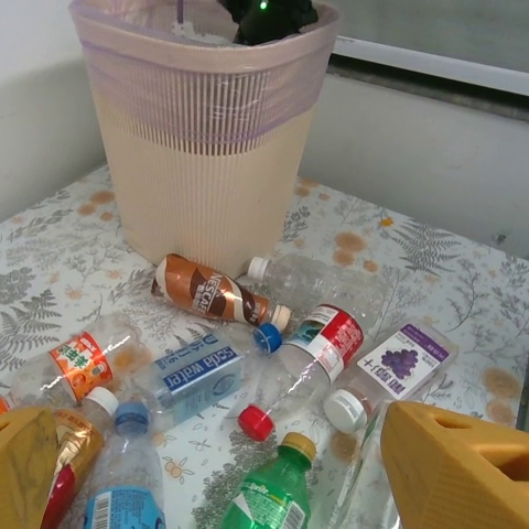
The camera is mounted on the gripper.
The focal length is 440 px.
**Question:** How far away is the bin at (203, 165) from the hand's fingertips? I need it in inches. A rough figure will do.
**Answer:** 15

